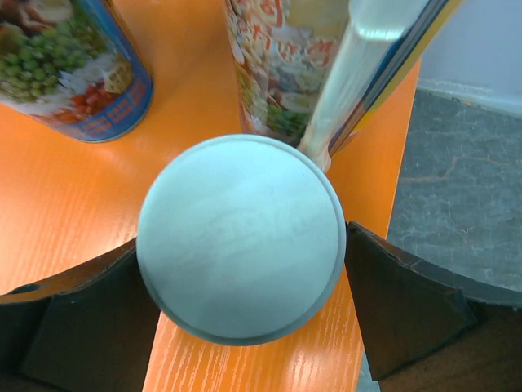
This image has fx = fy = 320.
If this photo were rotated 90 degrees clockwise, would the pale plastic lid end up below or above the tall labelled can seen at 73,73?

Below.

Looking through the camera, which side of the tall labelled can seen at 73,73 does the pale plastic lid not sit on, right or left?

Left.

Raising the minimum range of a depth filter until one of the pale-lidded can seen at 285,41 or the tall labelled can seen at 73,73 is dropped, which goes first?

The pale-lidded can.

With y growing downward, would a filter keeping objects whose y is smaller than the y of the tall labelled can seen at 73,73 keep the pale plastic lid?

No.

If a background remover erased everything farther away than the nearer of the tall labelled can seen at 73,73 and the pale-lidded can seen at 285,41, would the tall labelled can seen at 73,73 survive?

No.

